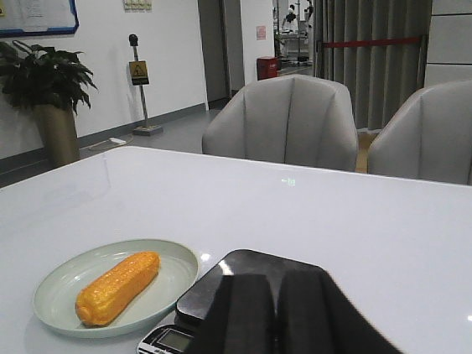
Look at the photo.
To be in the horizontal centre of the wrist-camera image, the plate @ x=56, y=293 would need to be nudged to the right.
For it to be horizontally centred in the picture, the corn @ x=105, y=298 would have to travel to the right.
